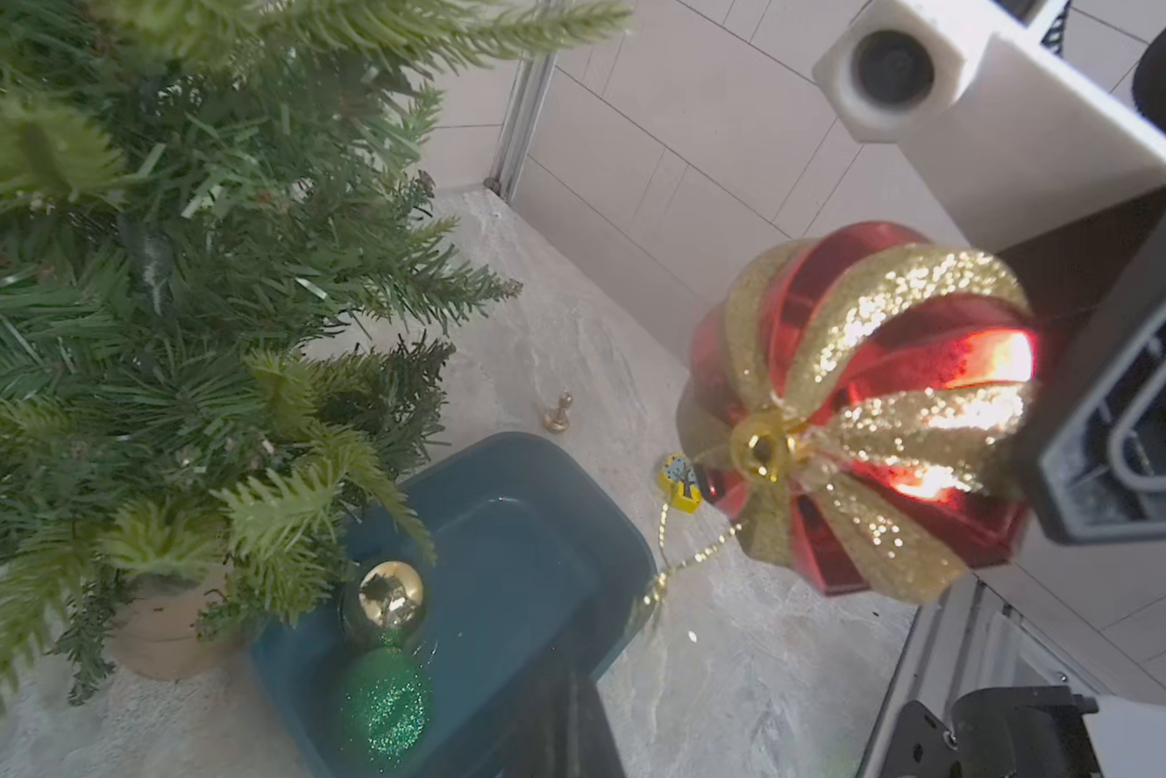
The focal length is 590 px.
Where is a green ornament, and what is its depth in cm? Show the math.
Pixel: (386, 712)
Opposite edges: (343, 685), (426, 728)
Size in pixels = sqrt((426 - 343)^2 + (728 - 685)^2) = 93 px
True size: about 4.9 cm
Distance = focal length * true size / size in pixels = 590 * 4.9 / 93 = 31.1 cm
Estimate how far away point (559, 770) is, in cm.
7.0
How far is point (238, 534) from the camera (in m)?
0.120
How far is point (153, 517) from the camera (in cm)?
13.5
